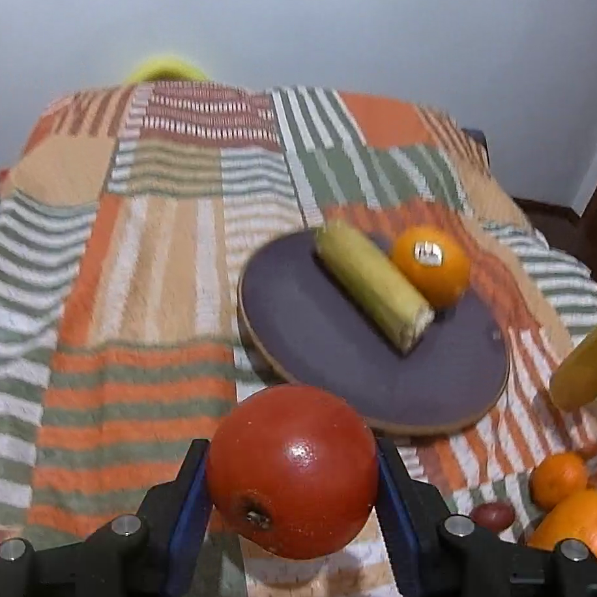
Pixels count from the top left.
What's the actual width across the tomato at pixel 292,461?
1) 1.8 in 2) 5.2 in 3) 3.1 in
1) 1.8 in
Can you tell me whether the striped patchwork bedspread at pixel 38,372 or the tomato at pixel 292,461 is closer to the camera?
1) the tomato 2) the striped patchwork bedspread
1) the tomato
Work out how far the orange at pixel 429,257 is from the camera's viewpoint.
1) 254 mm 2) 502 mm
1) 254 mm
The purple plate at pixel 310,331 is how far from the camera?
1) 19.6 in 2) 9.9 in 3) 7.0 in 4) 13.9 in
2) 9.9 in
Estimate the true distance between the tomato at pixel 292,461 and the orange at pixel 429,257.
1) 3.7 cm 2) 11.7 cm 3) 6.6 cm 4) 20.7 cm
4) 20.7 cm
